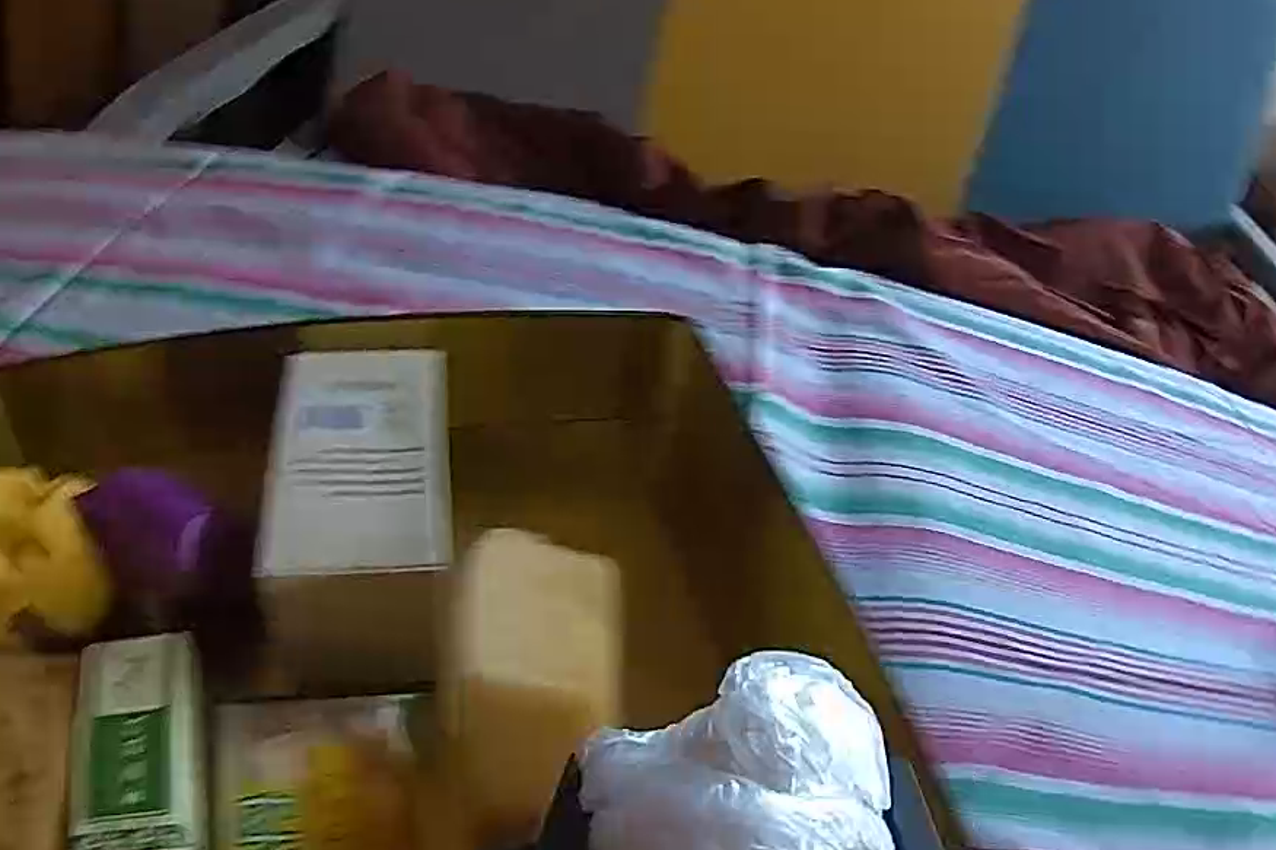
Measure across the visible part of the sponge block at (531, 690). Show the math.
True size: about 3.9 cm
Edge pixels: (441, 685), (617, 696)
Size in the image = sqrt((617 - 441)^2 + (696 - 685)^2) = 176 px
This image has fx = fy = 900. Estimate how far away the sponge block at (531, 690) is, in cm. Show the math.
Distance = focal length * true size / size in the image = 900 * 3.9 / 176 = 19.9 cm
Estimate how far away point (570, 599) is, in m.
0.21
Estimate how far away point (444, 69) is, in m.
0.87
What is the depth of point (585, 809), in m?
0.10
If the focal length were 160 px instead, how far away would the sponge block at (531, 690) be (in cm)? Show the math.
Distance = focal length * true size / size in the image = 160 * 3.9 / 176 = 3.5 cm
